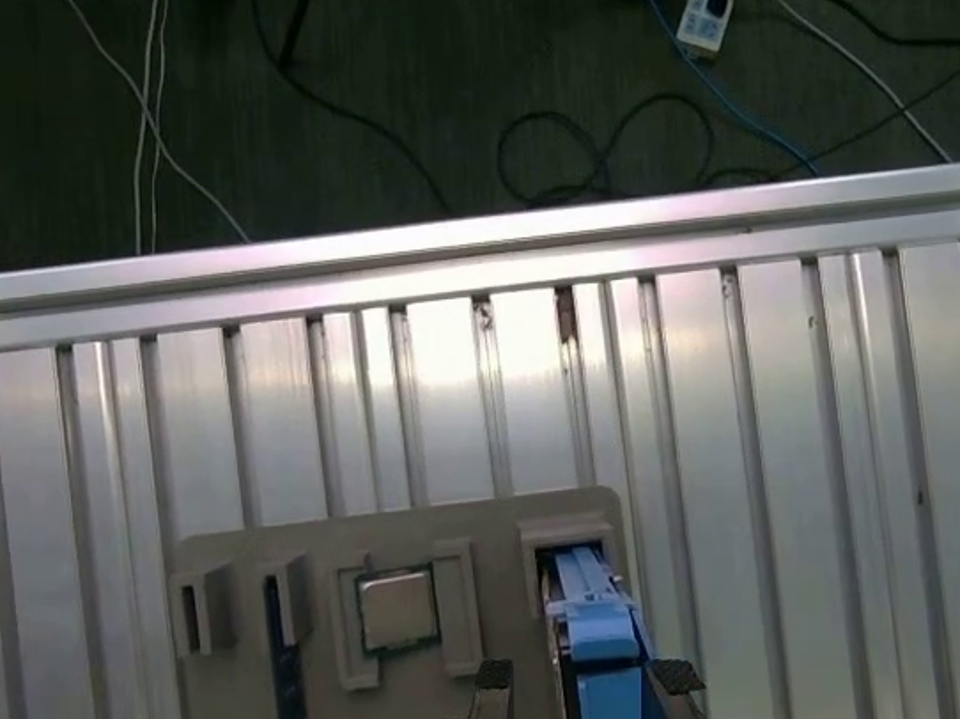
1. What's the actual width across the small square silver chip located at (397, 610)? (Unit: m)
0.03 m
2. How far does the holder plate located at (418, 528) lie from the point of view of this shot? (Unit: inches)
13 in
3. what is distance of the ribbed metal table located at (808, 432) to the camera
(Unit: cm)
34 cm
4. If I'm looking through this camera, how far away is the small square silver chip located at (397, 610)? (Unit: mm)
314 mm
